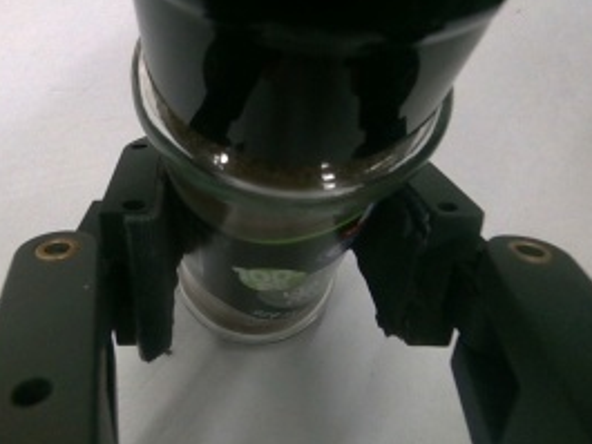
Estimate how far from the lens point (x=311, y=134) is. Answer: approximately 1.9 inches
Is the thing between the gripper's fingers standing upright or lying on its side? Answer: It is standing upright.
Which is further into the scene, point (x=539, y=217) or the small jar @ (x=260, y=277)? Answer: point (x=539, y=217)
Work out whether point (x=537, y=56) or point (x=199, y=440) is the more distant one. Answer: point (x=537, y=56)
For this image, is point (x=409, y=190) less than 2 inches away from the camera? Answer: no
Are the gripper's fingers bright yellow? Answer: No, the gripper's fingers are black.
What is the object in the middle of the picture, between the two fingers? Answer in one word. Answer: Jar
